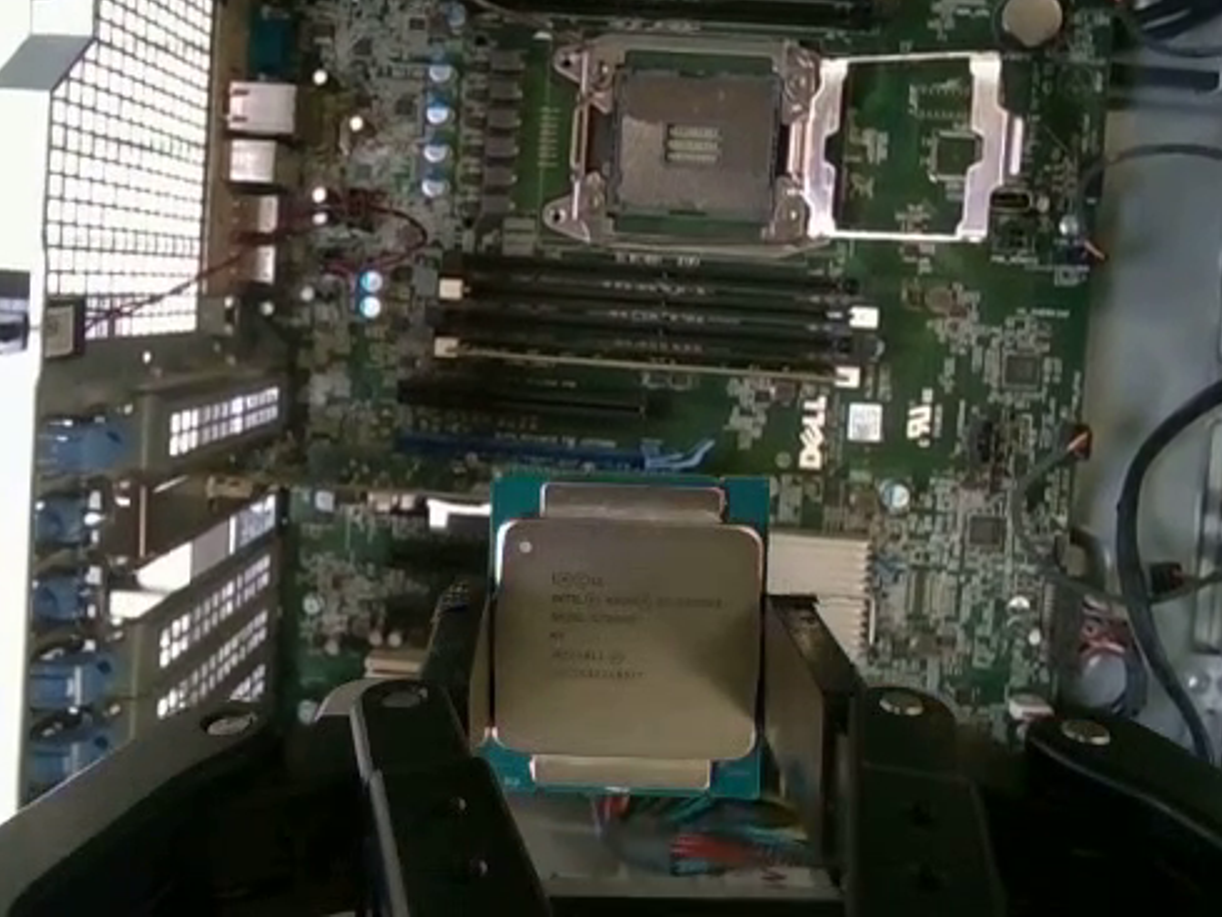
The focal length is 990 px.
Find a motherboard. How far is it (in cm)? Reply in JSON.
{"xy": [640, 181], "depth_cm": 35.4}
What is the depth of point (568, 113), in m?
0.358
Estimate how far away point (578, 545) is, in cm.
16.0
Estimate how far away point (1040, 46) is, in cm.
34.4
